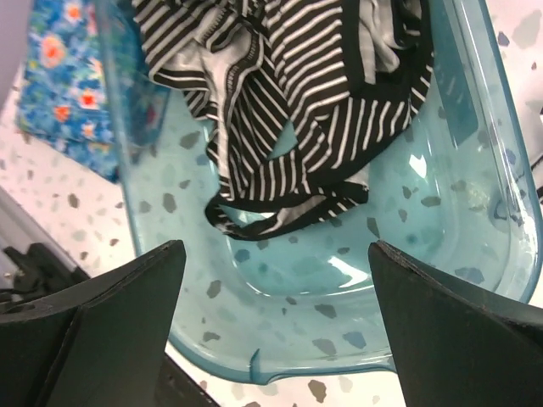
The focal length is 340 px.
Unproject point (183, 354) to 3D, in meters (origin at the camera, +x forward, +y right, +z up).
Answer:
(0.232, -0.066, -0.102)

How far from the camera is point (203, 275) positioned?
324mm

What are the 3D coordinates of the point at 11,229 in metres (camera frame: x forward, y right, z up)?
(0.416, -0.337, -0.026)

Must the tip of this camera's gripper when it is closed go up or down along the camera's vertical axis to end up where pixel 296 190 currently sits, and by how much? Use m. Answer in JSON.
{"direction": "up", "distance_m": 0.032}

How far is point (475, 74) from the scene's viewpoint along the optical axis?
17.4 centimetres

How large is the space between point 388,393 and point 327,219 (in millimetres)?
149

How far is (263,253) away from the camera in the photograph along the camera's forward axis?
0.302 meters

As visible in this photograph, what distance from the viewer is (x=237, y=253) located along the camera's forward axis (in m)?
0.311

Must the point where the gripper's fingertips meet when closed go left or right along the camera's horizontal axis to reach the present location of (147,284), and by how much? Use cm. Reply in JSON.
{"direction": "left", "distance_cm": 4.1}

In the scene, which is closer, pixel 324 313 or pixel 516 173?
pixel 516 173

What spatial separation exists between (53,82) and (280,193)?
280 mm

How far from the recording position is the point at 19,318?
62mm

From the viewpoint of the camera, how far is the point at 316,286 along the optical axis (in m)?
0.286

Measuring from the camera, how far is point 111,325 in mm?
85

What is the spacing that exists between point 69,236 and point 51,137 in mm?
115

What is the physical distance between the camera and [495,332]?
63mm

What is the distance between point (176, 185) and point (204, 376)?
0.625 ft

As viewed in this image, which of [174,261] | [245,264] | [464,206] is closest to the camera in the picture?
[174,261]

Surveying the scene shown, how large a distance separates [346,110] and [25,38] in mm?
442

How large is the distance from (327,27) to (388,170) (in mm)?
115

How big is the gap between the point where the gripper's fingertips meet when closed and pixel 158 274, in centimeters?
5.2

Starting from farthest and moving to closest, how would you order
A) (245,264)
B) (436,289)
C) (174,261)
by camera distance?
(245,264) → (174,261) → (436,289)

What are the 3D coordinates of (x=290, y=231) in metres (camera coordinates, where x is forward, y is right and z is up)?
(0.278, 0.010, -0.019)

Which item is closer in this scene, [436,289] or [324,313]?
[436,289]

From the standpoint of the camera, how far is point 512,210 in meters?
0.165

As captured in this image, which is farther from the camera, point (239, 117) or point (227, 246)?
point (227, 246)

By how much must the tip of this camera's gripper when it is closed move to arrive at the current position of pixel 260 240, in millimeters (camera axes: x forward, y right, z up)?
(139, -14, -9)
